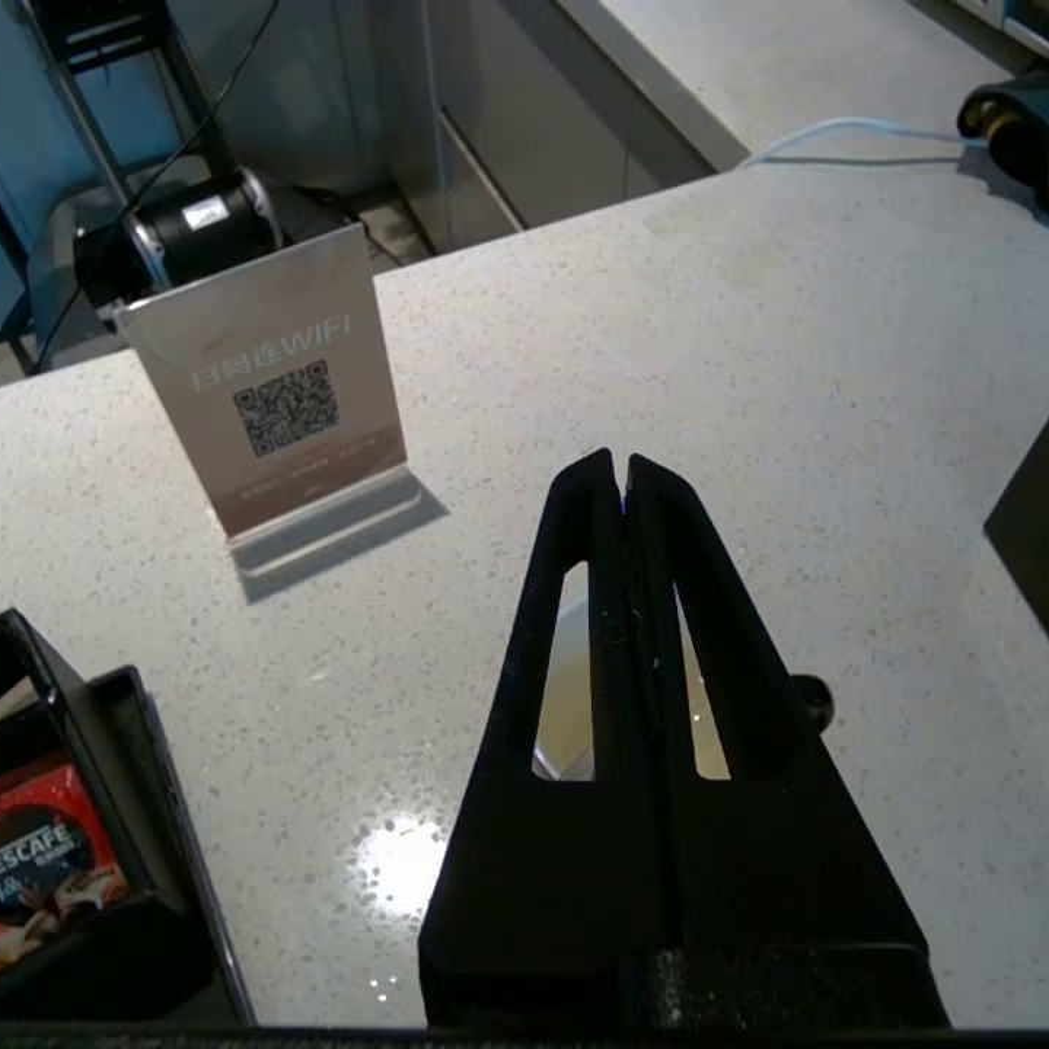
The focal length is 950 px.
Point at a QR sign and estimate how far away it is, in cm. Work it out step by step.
Location: (287, 405)
Edge pixels: (243, 426), (334, 391)
Span in the image = sqrt((334 - 243)^2 + (426 - 391)^2) = 97 px
True span: about 4.5 cm
Distance = focal length * true span / span in the image = 950 * 4.5 / 97 = 44.1 cm
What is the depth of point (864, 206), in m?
0.65
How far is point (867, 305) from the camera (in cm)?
59.3
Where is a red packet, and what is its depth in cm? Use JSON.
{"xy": [9, 847], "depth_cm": 34.8}
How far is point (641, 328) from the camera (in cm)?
58.3
